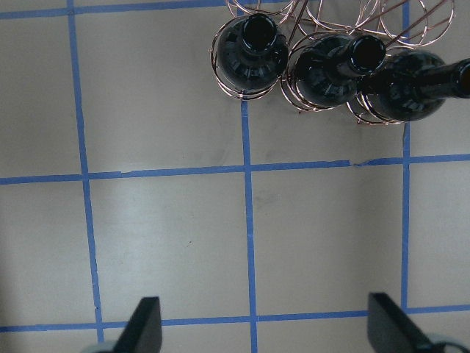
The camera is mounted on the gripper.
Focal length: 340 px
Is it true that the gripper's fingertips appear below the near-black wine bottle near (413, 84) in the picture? Yes
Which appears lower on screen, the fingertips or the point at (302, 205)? The fingertips
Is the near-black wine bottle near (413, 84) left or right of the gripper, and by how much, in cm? Right 15.1 cm
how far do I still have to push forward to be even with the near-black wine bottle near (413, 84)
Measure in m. 0.165 m
